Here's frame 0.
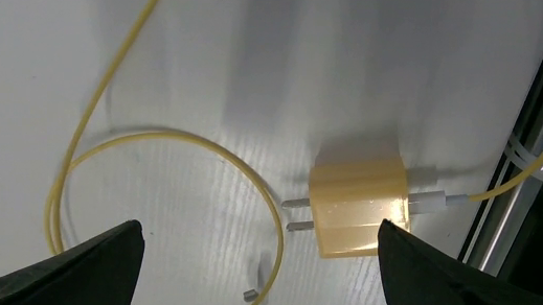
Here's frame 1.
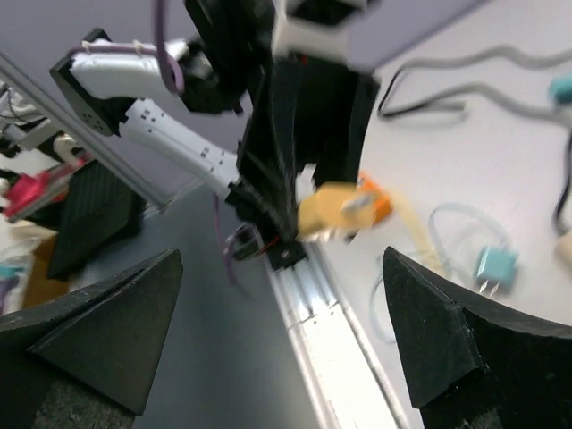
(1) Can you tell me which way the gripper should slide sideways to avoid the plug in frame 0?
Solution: left
